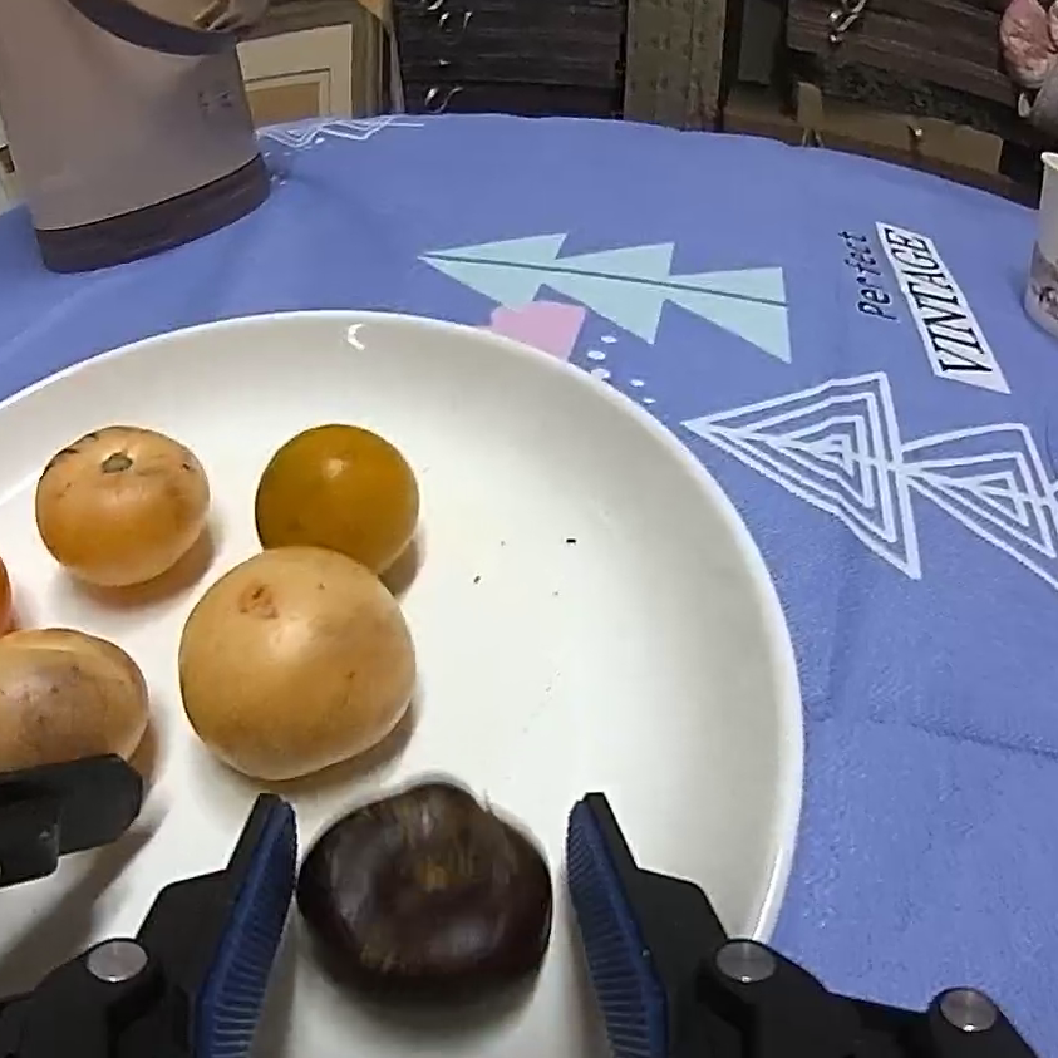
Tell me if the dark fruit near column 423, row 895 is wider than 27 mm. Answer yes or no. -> Yes
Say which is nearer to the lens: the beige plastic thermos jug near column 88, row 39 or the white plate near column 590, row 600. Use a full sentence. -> Of the two, the beige plastic thermos jug near column 88, row 39 and the white plate near column 590, row 600, the one nearest the camera is the white plate.
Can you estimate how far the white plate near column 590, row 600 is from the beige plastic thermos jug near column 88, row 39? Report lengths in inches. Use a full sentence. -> As the crow flies, the beige plastic thermos jug near column 88, row 39 to the white plate near column 590, row 600 is 15.2 in.
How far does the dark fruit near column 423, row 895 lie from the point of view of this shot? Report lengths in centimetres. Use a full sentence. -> The z-distance from the camera to the dark fruit near column 423, row 895 is 11.3 cm.
